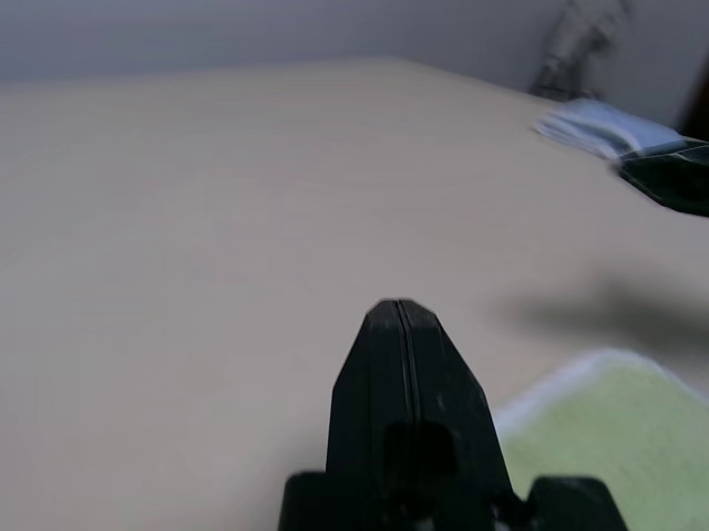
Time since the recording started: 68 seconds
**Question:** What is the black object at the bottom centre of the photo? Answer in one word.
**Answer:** Gripper

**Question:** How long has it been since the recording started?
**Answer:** It has been 68 seconds since the recording started.

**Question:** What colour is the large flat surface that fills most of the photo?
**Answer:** Pale beige

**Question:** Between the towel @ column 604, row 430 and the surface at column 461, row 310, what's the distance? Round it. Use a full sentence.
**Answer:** As the crow flies, the towel @ column 604, row 430 to the surface at column 461, row 310 is 0.10 m.

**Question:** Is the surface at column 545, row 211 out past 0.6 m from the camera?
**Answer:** No

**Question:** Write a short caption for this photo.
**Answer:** Robot gripper above a pale tabletop

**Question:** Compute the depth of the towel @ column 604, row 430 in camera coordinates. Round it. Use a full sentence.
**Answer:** In this image, the depth of the towel @ column 604, row 430 is roughly 0.20 m.

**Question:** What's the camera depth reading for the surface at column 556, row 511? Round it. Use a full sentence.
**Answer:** The camera's distance to the surface at column 556, row 511 comes out to 0.06 m.

